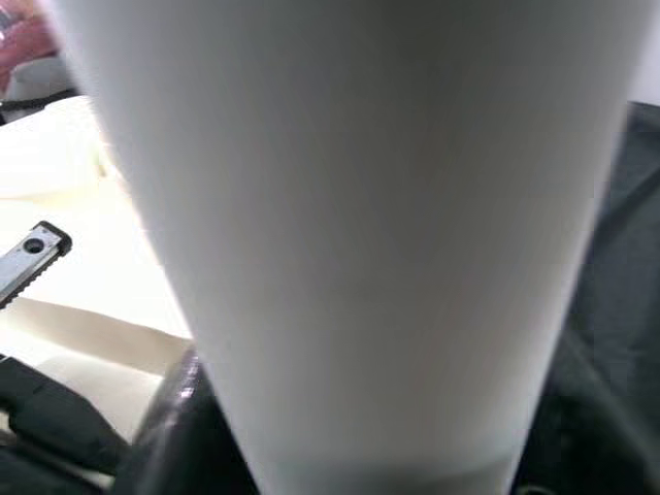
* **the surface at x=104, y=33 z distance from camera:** 3.8 cm.
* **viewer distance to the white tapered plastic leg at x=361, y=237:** 4.4 cm.
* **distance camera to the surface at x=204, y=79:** 3.8 cm.
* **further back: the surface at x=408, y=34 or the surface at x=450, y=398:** The surface at x=450, y=398.
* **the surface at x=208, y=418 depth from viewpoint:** 6.2 cm.
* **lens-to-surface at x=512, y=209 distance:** 4.5 cm.
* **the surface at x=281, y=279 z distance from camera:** 4.8 cm.
